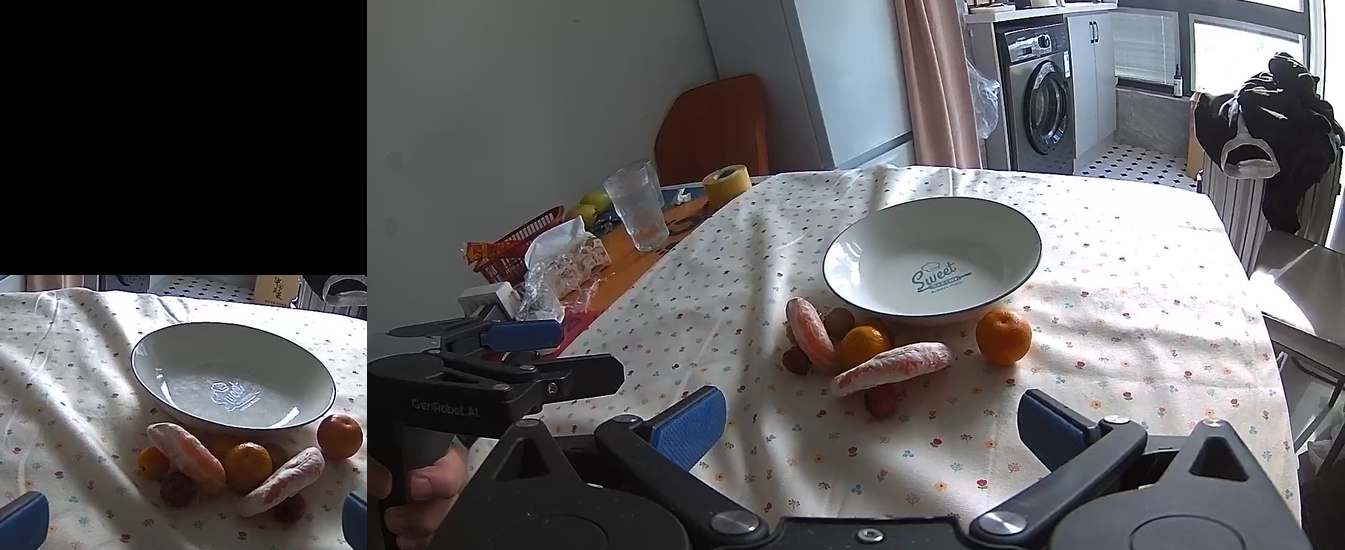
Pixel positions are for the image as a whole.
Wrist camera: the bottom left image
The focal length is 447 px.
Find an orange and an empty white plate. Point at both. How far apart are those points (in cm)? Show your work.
Orange: pixel (248, 466), depth: about 33.6 cm
Empty white plate: pixel (233, 374), depth: about 49.3 cm
Offset in the image plane: about 7.6 cm
Depth offset = 49.3 - 33.6 = 15.7 cm
Straight-line distance = sqrt(offset in the image plane^2 + depth offset^2) = sqrt(7.6^2 + 15.7^2) = 17.4 cm
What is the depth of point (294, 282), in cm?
257.1
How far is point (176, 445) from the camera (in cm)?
32.5
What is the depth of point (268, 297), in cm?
267.2
